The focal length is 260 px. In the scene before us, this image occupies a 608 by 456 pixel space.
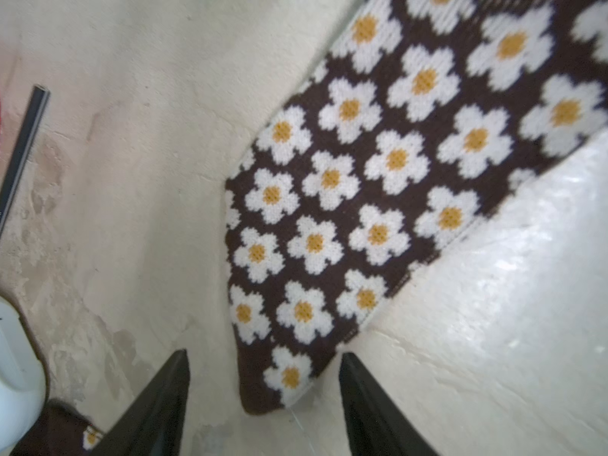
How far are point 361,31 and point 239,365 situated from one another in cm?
14.1

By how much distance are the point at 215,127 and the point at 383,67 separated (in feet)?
0.236

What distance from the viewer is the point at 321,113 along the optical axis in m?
0.100

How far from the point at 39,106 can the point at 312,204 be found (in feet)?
0.577

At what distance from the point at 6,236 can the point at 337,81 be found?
0.779 ft

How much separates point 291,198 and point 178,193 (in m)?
0.059

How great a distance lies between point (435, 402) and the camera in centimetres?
10.7

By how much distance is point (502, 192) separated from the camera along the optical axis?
92 mm

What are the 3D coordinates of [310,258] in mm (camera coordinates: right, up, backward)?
(2, -12, -108)

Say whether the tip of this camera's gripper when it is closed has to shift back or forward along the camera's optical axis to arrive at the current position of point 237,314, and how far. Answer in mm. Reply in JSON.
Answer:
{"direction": "forward", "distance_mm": 22}

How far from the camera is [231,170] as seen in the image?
0.113m

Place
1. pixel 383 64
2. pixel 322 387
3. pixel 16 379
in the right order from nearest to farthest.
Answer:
1. pixel 383 64
2. pixel 322 387
3. pixel 16 379

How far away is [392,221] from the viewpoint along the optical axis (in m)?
0.101

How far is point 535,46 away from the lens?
0.282 ft

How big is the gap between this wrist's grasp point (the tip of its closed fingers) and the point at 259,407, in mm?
41

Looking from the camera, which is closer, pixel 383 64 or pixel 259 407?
pixel 383 64

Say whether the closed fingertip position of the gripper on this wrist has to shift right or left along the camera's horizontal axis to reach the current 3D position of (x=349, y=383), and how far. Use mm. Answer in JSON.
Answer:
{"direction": "right", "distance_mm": 25}

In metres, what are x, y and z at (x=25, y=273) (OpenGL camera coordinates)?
(-0.193, -0.030, -0.155)

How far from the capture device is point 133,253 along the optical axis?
0.132 meters

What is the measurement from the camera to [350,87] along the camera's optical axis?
0.097 m

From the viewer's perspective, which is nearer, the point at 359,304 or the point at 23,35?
the point at 359,304

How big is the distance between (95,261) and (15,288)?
87 millimetres

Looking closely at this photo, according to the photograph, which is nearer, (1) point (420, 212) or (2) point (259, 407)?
(1) point (420, 212)

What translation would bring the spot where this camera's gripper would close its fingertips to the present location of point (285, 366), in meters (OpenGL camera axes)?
(0.003, -0.009, -0.018)

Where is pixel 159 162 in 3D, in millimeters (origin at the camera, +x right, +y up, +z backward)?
(-74, 31, -121)

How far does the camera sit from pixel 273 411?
123 millimetres

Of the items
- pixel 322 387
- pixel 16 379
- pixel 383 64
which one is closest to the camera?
pixel 383 64
